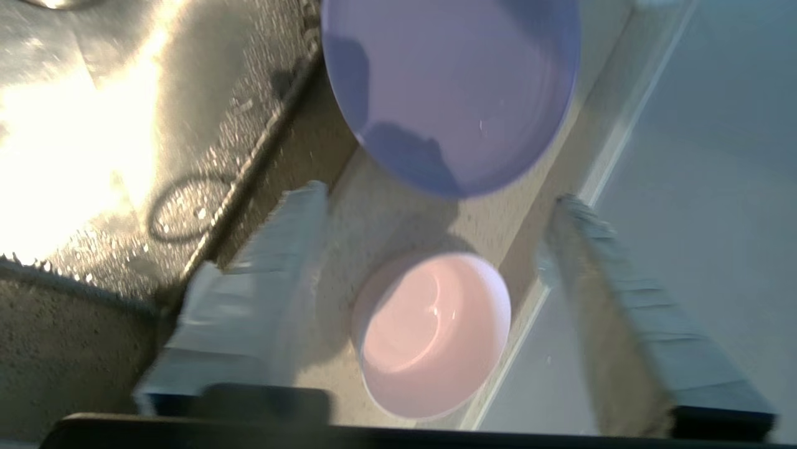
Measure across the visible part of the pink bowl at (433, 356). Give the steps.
Actual size ≈ 11.6 cm
Edge pixels: (427, 258), (437, 416)
Size in pixels = √((437 − 427)² + (416 − 258)²) = 158 px
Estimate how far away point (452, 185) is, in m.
0.281
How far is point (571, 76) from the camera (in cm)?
30.6
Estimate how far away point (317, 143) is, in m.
0.350
